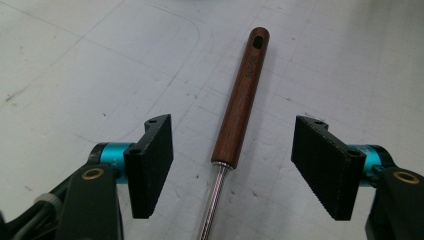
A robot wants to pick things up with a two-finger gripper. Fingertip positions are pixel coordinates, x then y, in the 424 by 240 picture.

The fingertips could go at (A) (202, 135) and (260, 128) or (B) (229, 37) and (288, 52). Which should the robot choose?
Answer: A

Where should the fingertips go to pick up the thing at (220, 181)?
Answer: [[216, 96], [266, 109]]

